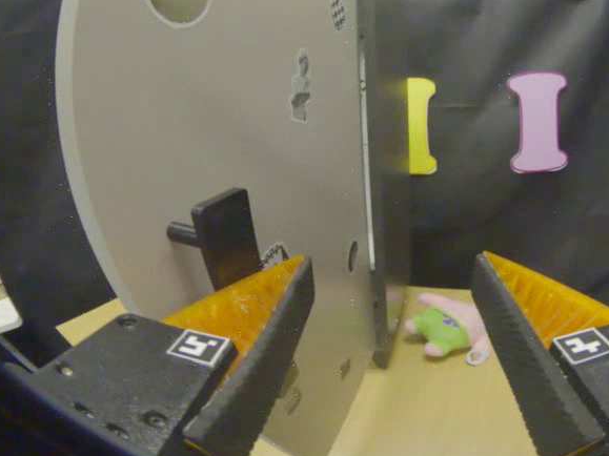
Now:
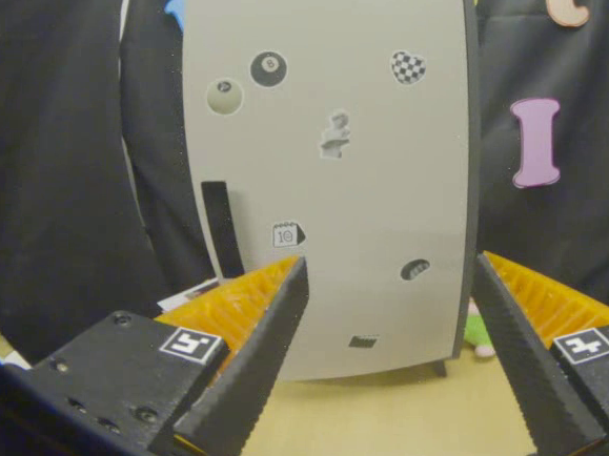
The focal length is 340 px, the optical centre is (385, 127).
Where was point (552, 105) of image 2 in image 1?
[557, 80]
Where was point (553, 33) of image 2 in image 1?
[559, 1]
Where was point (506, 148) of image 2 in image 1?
[504, 128]
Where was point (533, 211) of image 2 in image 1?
[538, 204]
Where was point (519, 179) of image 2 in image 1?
[517, 163]
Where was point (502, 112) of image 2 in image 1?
[499, 87]
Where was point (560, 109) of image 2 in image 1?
[566, 86]
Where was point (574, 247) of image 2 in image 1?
[585, 247]
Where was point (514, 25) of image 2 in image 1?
out of view
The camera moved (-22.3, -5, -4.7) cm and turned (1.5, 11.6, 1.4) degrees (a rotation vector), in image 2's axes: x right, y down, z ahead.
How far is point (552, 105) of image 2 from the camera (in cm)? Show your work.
Same point in image 1: (557, 80)
Lens distortion: too large to triangulate
Estimated depth ≈ 94.5 cm
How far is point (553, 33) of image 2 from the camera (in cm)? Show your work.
Same point in image 1: (559, 1)
Lens distortion: too large to triangulate
Estimated depth ≈ 93.4 cm
